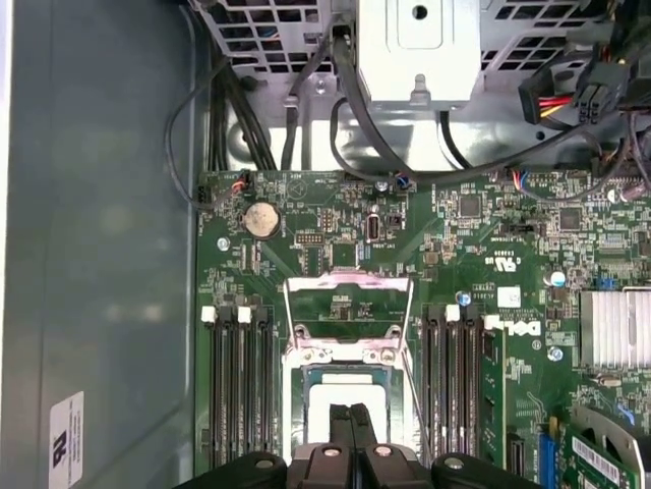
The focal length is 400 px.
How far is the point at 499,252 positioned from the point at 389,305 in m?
0.072

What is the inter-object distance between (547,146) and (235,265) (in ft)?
0.621

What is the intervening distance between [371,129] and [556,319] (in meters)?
0.157

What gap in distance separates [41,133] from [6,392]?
7.5cm

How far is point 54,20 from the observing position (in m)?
0.127

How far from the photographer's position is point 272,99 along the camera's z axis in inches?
10.26

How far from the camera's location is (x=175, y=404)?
217mm

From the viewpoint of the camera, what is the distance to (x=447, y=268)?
0.236m

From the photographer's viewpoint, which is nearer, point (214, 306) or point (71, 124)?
point (71, 124)

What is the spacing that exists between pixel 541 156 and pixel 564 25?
0.242 ft

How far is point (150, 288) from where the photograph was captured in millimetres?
189

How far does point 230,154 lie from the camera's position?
0.260 meters

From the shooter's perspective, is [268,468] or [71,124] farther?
[71,124]

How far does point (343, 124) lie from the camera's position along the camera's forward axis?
0.836ft

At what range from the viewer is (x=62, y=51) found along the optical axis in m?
0.131

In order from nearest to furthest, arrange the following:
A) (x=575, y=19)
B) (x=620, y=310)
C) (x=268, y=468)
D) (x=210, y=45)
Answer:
(x=268, y=468) → (x=575, y=19) → (x=620, y=310) → (x=210, y=45)

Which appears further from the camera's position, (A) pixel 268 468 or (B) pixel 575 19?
(B) pixel 575 19

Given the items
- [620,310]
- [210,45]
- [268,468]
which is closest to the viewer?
[268,468]

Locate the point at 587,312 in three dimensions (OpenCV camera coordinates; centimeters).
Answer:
(14.8, 3.6, 22.5)

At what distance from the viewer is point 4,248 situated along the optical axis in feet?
0.328

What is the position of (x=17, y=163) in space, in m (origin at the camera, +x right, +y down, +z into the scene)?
(-0.086, -0.024, 0.111)

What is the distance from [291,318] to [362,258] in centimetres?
5.4

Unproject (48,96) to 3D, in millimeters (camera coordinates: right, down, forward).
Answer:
(-87, -48, 124)
